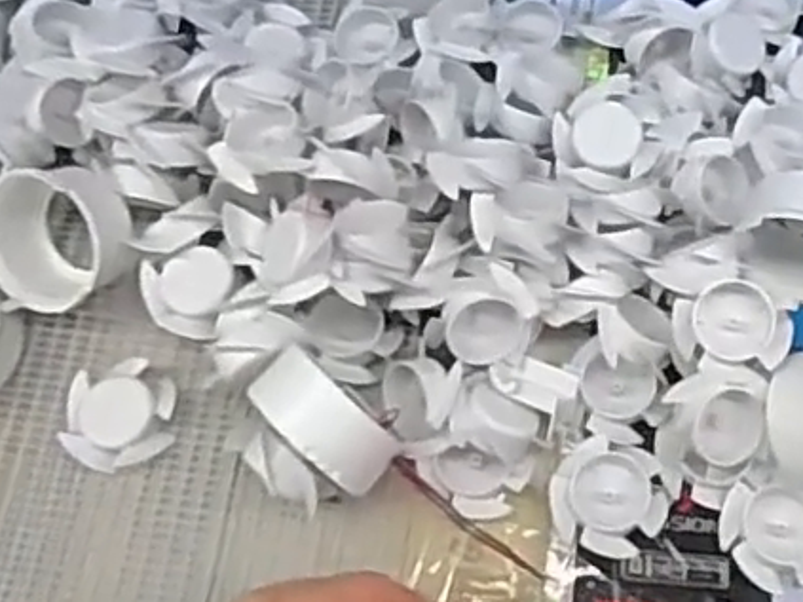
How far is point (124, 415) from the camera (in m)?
0.400
